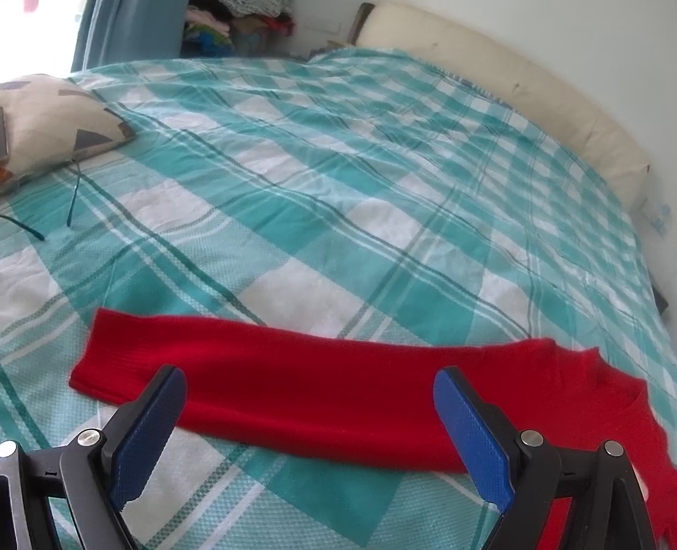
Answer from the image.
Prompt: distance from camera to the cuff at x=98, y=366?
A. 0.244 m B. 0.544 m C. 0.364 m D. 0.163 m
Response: D

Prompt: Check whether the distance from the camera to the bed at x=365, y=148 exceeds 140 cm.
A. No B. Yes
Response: A

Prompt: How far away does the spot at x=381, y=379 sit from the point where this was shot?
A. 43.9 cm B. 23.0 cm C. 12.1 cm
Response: B

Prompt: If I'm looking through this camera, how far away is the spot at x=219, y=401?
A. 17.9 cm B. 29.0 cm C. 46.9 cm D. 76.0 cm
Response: A

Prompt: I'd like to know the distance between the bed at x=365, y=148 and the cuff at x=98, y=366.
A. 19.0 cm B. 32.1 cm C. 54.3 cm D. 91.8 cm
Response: C

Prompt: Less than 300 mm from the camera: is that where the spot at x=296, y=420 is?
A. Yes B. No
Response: A

